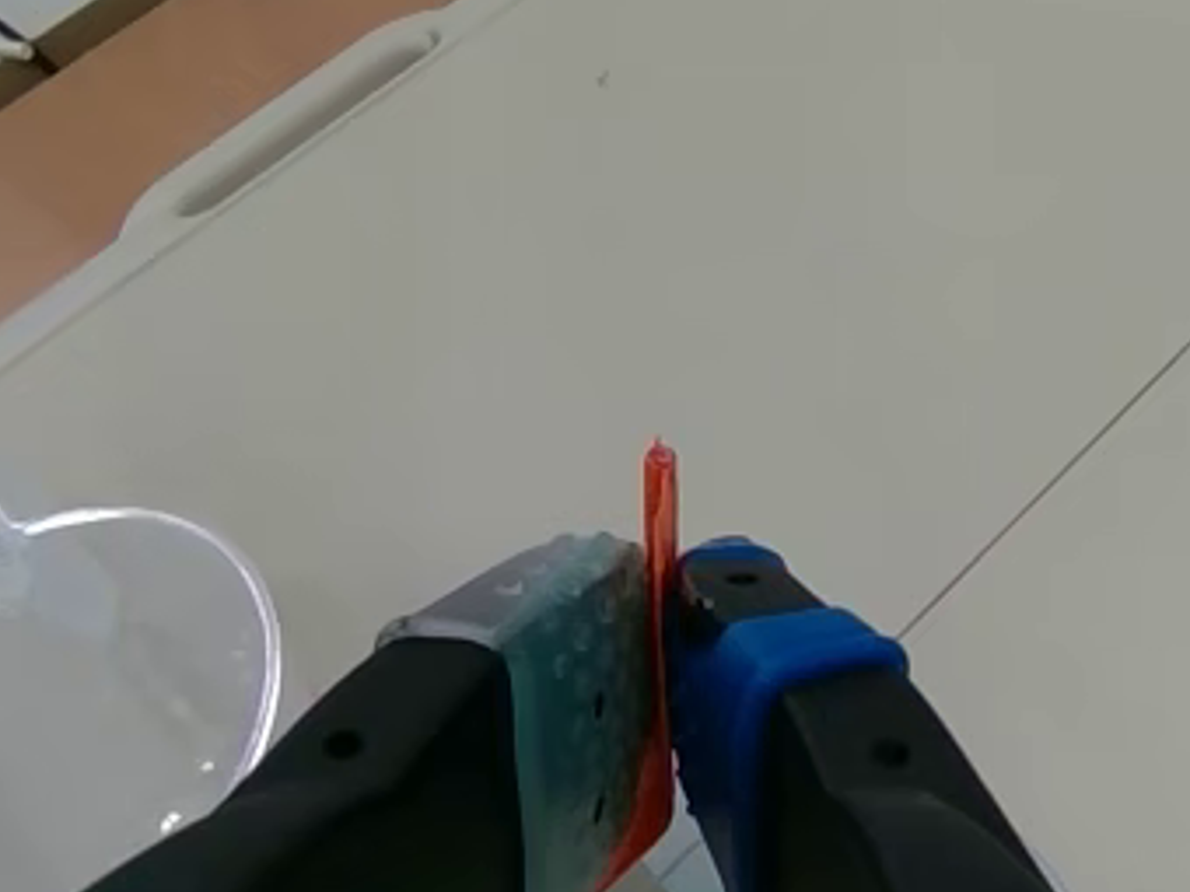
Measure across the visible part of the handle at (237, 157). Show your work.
True size ≈ 12.6 cm
Edges: (126, 235), (437, 20)
Size in pixels = √((437 − 126)² + (235 − 20)²) = 378 px
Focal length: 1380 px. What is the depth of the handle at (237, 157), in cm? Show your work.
Depth = focal length × true size ÷ size in pixels = 1380 × 12.6 ÷ 378 = 46.0 cm
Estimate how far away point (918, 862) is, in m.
0.08
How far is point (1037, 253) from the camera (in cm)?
36.7
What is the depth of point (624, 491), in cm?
34.6
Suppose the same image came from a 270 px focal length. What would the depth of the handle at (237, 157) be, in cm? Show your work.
Depth = focal length × true size ÷ size in pixels = 270 × 12.6 ÷ 378 = 9.0 cm
